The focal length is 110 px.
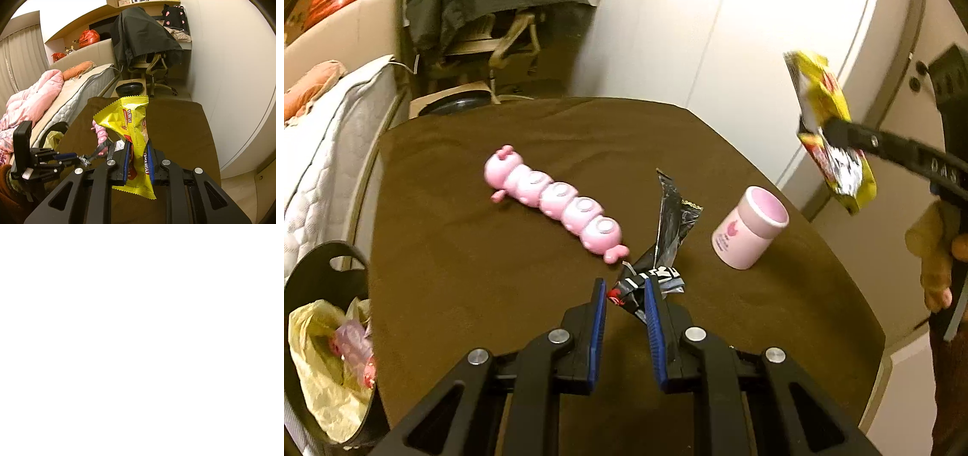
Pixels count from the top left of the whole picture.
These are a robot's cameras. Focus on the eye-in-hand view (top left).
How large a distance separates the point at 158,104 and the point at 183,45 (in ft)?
3.37

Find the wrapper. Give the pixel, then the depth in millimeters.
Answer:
(102, 148), 221 millimeters

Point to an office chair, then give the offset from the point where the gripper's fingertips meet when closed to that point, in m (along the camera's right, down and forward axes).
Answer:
(151, 69), offset (0.142, -0.517, 0.889)

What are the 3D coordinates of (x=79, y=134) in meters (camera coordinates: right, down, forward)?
(-0.214, 0.065, 0.345)

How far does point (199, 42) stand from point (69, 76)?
1.47 meters

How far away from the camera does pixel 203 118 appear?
1.176ft

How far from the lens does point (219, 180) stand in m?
0.18

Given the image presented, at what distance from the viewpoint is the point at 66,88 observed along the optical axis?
805 millimetres

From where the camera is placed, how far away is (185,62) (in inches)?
51.97

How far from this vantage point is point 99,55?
1160 millimetres

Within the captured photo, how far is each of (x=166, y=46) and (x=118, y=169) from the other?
98.9 cm

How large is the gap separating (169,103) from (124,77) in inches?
48.84

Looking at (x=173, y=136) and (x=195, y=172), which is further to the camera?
(x=173, y=136)

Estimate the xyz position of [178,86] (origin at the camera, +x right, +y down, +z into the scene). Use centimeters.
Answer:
(64.6, -47.4, 155.1)

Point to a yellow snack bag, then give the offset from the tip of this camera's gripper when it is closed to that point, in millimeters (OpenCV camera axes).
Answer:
(133,120), offset (-6, -32, -23)

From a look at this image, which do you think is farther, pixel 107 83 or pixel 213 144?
pixel 107 83

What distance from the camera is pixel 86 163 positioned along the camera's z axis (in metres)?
0.21

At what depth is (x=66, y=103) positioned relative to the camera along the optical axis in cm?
57.4

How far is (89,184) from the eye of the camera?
60 millimetres

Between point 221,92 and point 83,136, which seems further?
point 221,92
